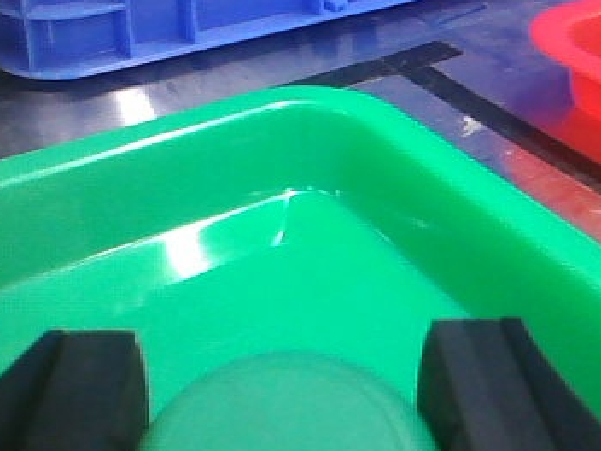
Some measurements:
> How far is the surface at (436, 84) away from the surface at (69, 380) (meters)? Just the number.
0.274
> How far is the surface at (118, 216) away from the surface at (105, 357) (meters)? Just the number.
0.149
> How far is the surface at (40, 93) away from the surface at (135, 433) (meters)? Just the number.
0.257
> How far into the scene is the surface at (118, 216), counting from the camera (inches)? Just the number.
9.9
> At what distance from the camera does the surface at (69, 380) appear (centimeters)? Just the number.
10.3
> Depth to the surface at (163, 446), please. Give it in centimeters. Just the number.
9.9
